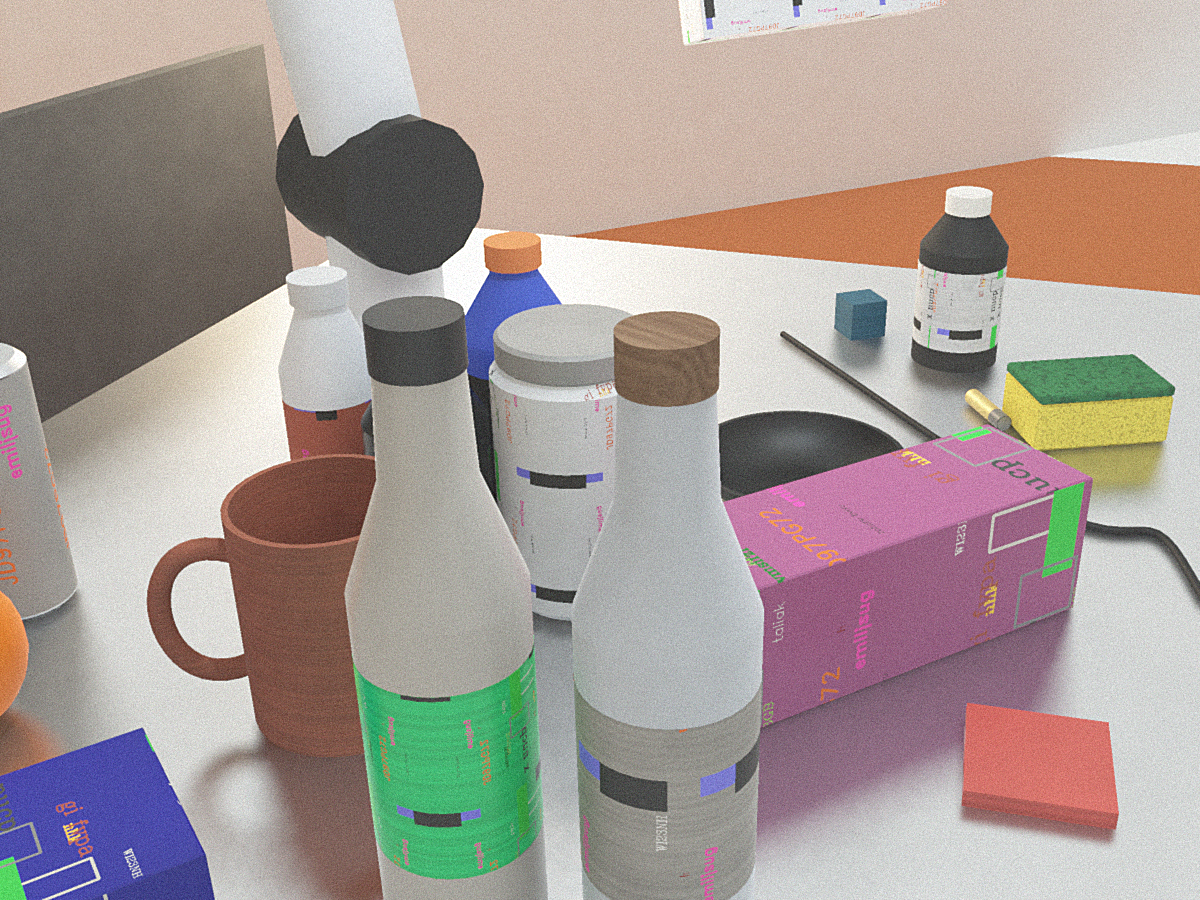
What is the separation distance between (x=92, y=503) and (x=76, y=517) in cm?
1.7

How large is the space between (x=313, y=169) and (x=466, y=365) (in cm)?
47.1

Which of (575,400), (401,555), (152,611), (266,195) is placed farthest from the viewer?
(266,195)

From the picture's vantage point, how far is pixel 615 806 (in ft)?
1.370

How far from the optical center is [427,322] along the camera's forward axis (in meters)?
0.383

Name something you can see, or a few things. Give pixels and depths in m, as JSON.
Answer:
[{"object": "mug", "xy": [284, 598], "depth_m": 0.535}, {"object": "sponge", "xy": [1087, 402], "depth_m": 0.801}]

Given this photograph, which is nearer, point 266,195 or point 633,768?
point 633,768

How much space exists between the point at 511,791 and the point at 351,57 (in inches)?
19.38

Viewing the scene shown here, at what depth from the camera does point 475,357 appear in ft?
2.249

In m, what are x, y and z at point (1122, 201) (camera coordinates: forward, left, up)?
(4.340, -1.705, 0.811)

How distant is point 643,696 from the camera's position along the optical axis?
1.292 ft

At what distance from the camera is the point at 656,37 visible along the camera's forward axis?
158.13 inches

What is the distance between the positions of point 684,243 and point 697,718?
3.728m

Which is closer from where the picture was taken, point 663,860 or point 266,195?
point 663,860

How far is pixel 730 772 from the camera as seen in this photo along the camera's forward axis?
41.3 cm

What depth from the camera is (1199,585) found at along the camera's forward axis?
2.179 feet

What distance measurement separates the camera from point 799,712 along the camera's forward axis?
0.587m

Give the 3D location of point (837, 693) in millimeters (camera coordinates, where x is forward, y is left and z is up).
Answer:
(594, -106, -109)
